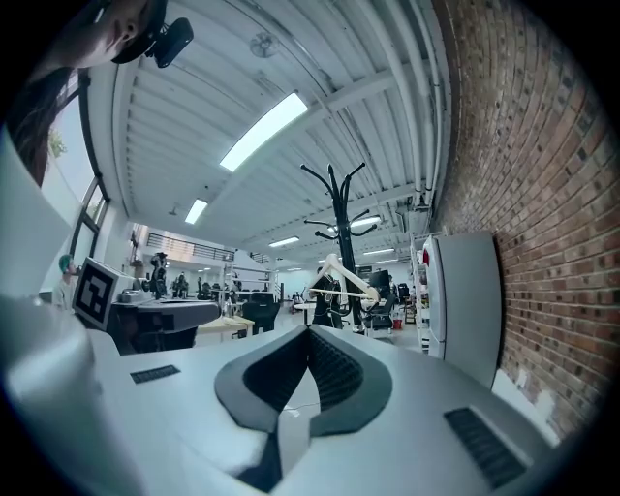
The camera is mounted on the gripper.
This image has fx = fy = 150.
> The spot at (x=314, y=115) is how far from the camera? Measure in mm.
1117 millimetres
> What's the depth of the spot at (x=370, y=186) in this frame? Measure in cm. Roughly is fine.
244 centimetres
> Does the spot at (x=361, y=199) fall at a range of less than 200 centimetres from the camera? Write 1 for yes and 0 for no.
0
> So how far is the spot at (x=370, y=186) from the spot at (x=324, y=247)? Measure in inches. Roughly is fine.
108 inches
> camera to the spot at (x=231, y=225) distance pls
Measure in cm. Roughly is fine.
373 centimetres
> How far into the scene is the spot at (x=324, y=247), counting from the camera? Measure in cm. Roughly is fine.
485 centimetres
